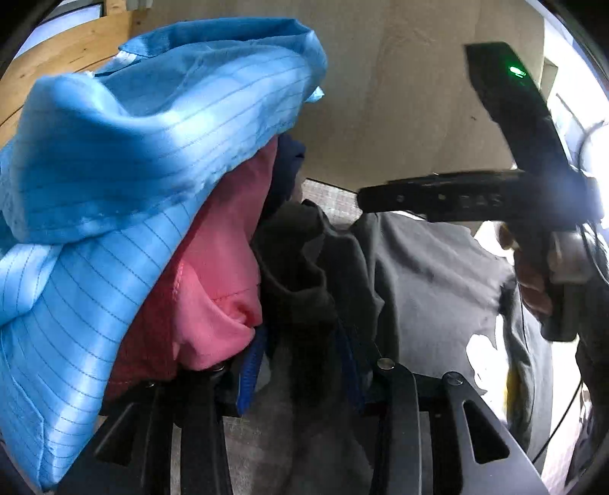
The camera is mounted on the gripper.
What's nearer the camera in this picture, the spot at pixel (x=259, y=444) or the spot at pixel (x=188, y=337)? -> The spot at pixel (x=188, y=337)
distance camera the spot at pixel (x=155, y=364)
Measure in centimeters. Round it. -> Around 7 cm
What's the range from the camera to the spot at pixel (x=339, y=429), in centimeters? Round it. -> Around 12 cm
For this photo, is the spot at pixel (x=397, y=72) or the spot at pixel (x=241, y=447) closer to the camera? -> The spot at pixel (x=241, y=447)
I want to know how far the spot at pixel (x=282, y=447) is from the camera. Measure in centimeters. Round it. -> Around 11 cm
